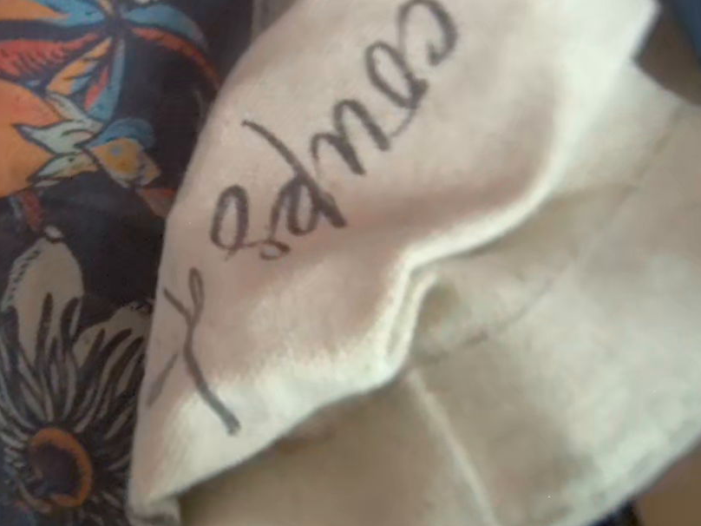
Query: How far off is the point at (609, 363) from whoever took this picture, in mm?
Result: 83 millimetres
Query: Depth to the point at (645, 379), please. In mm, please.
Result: 82 millimetres
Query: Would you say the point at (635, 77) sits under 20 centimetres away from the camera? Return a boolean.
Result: True
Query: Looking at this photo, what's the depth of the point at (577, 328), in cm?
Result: 8.5 centimetres
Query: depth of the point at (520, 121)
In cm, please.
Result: 7.7 centimetres
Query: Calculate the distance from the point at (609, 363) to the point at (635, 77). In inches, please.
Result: 1.3 inches
